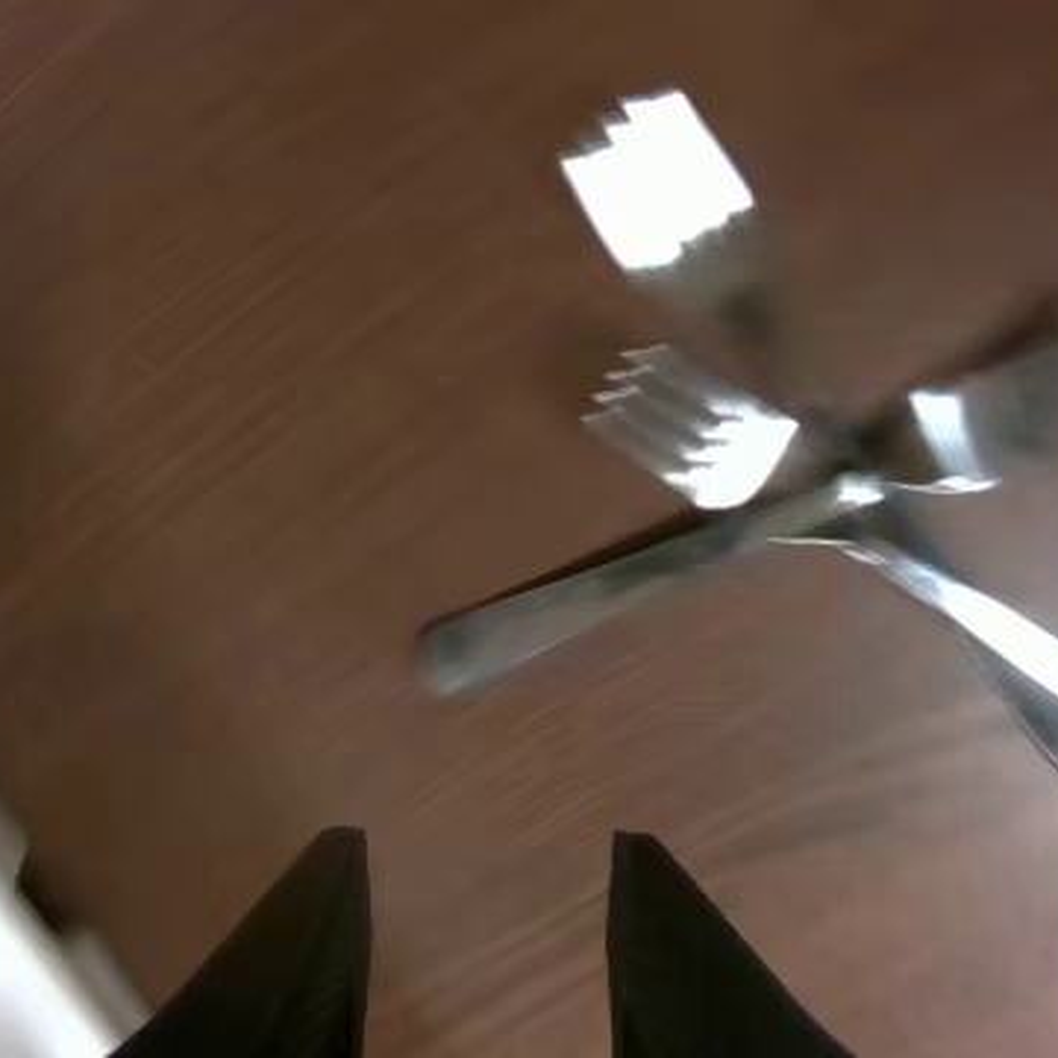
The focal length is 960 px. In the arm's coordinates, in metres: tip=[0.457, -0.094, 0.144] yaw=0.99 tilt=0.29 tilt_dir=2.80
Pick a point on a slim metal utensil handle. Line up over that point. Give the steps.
Slim metal utensil handle: pixel (506, 630)
Spot straight below the gripper: (521, 575)
Error right in the picture ≈ -0.004 m
Error up in the picture ≈ -0.014 m
Picture right, in the arm's axes = (cos(yaw), sin(yaw)) = (cos(0.99), sin(0.99)) = (0.549, 0.836)
Picture up, in the arm's axes = (-sin(yaw), cos(yaw)) = (-0.836, 0.549)
Move = error right * picture right + error up * picture up = -0.004 * (0.549, 0.836) + (-0.014) * (-0.836, 0.549) = (0.010, -0.011) m
Goal = tip + move = (0.457, -0.094) + (0.010, -0.011) = (0.467, -0.105) m
Distance to move = sqrt(0.010^2 + (-0.011)^2) = 0.015 m
Lined up before moving (within 0.02 m)? 0.015 < 0.02, so yes
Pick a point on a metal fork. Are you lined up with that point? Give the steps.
Metal fork: pixel (683, 412)
Spot straight below the gripper: (521, 575)
Error right in the picture ≈ 0.039 m
Error up in the picture ≈ 0.041 m
Picture right, in the arm's axes = (cos(yaw), sin(yaw)) = (cos(0.99), sin(0.99)) = (0.549, 0.836)
Picture up, in the arm's axes = (-sin(yaw), cos(yaw)) = (-0.836, 0.549)
Move = error right * picture right + error up * picture up = 0.039 * (0.549, 0.836) + 0.041 * (-0.836, 0.549) = (-0.013, 0.055) m
Goal = tip + move = (0.457, -0.094) + (-0.013, 0.055) = (0.444, -0.039) m
Distance to move = sqrt((-0.013)^2 + 0.055^2) = 0.057 m
Lined up (within 0.02 m)? 0.057 >= 0.02, so no
